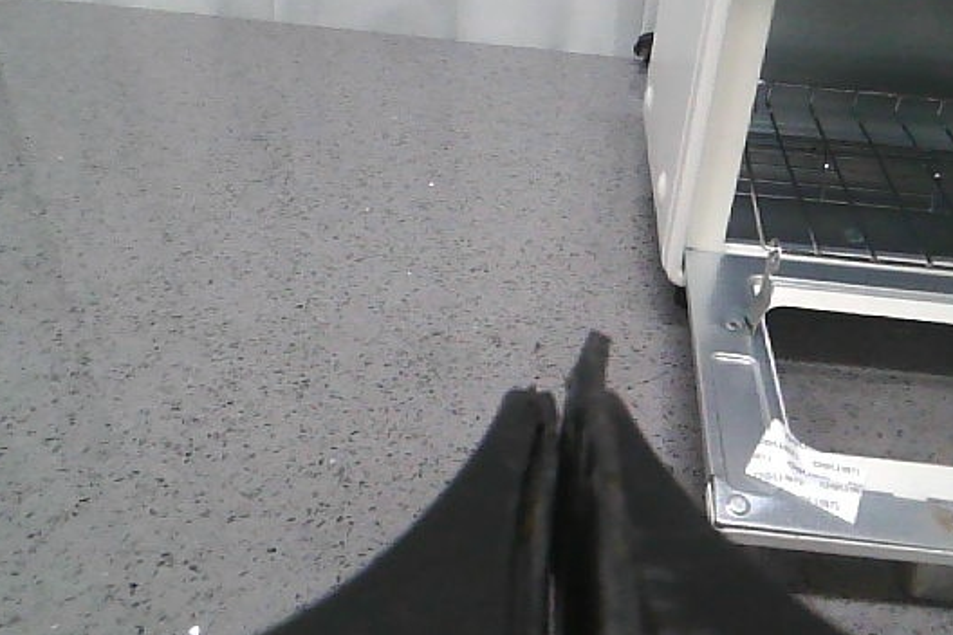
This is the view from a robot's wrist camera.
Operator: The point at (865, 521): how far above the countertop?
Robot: 3.5 centimetres
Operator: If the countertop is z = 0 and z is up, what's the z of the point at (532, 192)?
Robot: 0.0 centimetres
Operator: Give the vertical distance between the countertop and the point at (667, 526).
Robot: 18.6 centimetres
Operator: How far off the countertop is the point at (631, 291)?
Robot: 0.0 centimetres
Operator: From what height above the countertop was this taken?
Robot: 25.1 centimetres
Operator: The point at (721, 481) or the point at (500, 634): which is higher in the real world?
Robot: The point at (500, 634)
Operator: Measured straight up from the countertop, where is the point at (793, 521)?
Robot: 3.5 centimetres
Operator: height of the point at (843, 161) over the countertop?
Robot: 3.5 centimetres
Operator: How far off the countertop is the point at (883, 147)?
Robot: 3.6 centimetres
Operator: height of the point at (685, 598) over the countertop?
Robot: 19.2 centimetres
